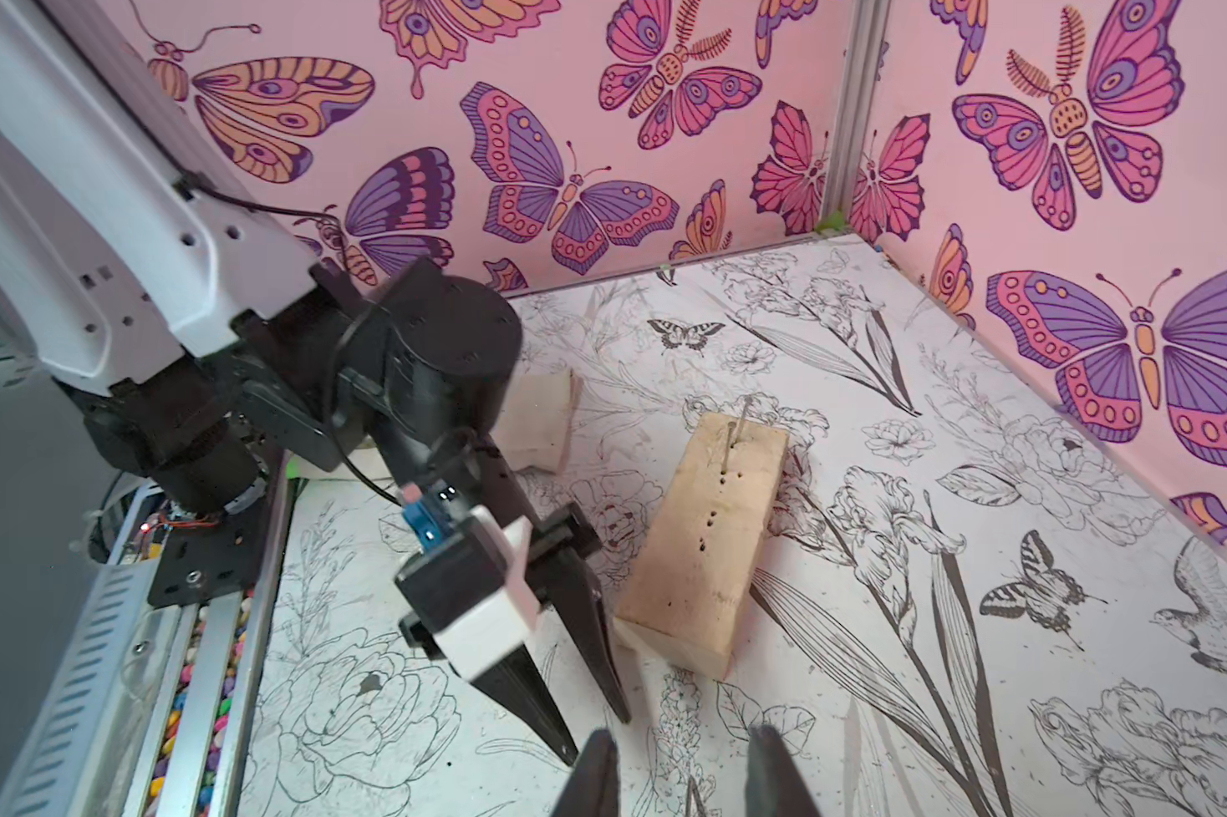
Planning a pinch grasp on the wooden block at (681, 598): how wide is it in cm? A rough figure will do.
8
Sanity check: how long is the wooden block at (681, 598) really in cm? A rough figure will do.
20
